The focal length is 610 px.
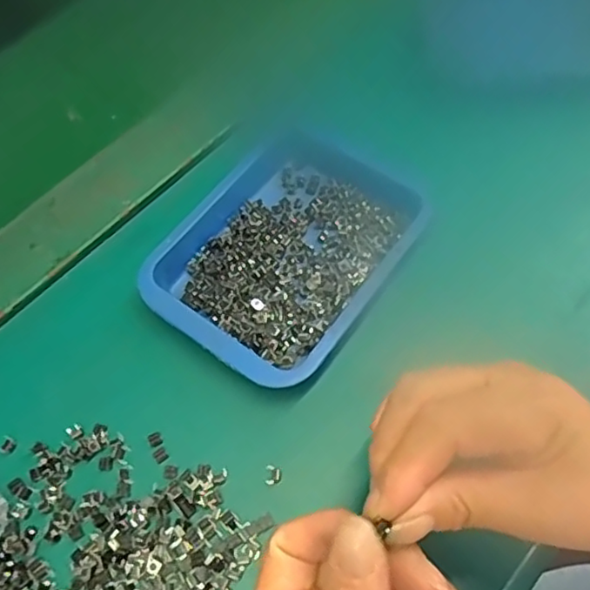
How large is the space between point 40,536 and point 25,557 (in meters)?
0.01

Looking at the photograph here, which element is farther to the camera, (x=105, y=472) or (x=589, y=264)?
(x=589, y=264)

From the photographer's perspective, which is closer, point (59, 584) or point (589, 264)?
point (59, 584)

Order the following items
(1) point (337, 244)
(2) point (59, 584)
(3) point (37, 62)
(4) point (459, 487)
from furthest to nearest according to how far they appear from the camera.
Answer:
(3) point (37, 62)
(1) point (337, 244)
(2) point (59, 584)
(4) point (459, 487)

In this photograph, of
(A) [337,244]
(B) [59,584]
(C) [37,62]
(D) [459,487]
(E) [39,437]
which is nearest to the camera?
(D) [459,487]

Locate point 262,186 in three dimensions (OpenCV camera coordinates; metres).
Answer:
(-0.021, -0.070, 0.395)

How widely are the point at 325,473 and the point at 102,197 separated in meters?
0.22

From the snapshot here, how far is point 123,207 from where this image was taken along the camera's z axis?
0.39 m

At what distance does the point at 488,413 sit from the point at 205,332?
163 mm

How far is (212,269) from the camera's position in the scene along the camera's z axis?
365mm

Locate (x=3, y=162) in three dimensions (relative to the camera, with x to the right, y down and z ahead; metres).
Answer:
(-0.201, -0.092, 0.426)

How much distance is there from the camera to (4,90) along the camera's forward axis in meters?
0.45

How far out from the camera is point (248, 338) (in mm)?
341

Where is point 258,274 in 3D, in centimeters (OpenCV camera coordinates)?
(-2.1, -1.2, 35.9)

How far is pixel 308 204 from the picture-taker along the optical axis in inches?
15.15

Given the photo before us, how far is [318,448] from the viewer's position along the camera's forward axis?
12.89 inches

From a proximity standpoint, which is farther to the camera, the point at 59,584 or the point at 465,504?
the point at 59,584

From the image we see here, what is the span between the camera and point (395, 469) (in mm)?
213

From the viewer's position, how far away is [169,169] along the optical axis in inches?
15.99

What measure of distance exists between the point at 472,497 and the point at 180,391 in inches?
7.11

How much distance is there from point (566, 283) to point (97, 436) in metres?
0.27

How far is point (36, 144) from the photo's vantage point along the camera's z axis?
0.43 m

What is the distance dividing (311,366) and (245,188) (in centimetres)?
13.8
